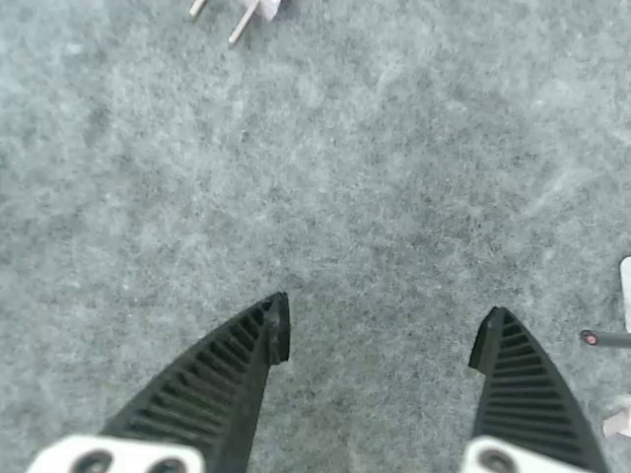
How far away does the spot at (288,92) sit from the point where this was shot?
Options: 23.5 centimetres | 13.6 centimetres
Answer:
13.6 centimetres
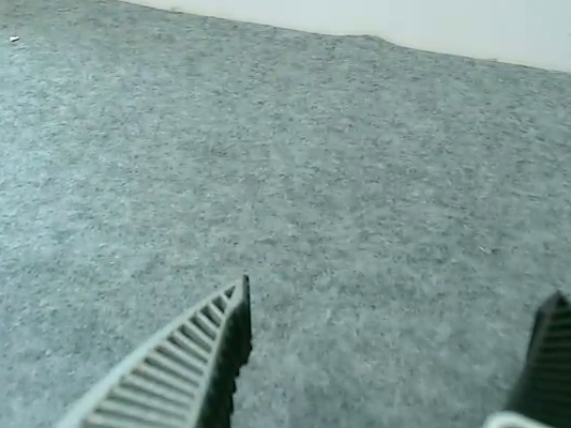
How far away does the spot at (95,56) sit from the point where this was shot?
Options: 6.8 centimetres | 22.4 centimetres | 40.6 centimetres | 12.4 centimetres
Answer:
40.6 centimetres
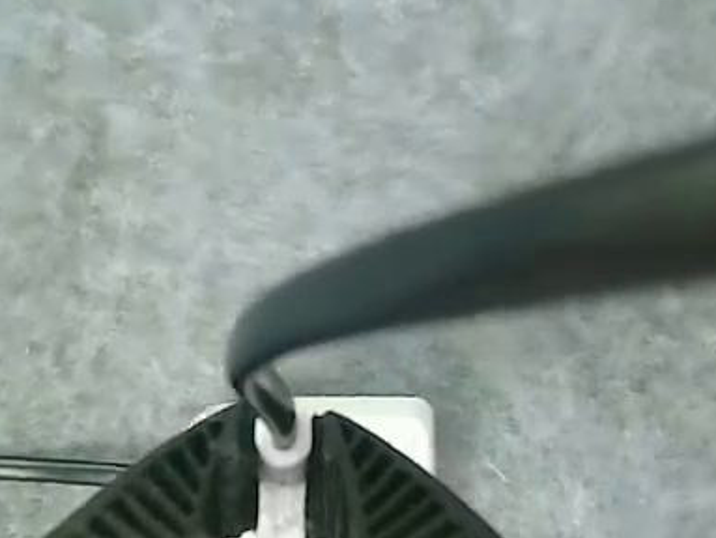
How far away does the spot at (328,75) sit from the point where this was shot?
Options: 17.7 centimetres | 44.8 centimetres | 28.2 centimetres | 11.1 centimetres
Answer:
17.7 centimetres
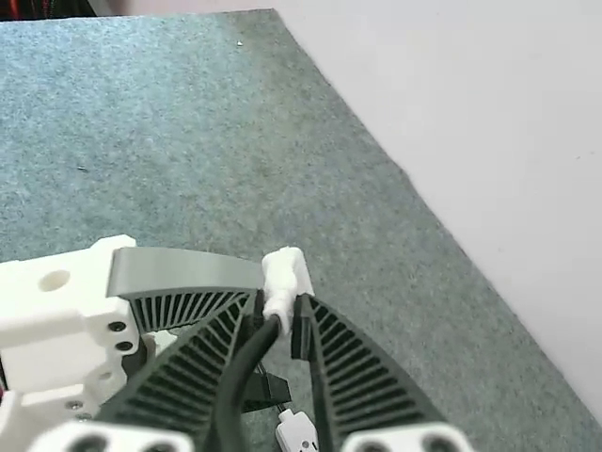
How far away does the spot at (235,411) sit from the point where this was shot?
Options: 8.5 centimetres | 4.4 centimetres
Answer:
8.5 centimetres
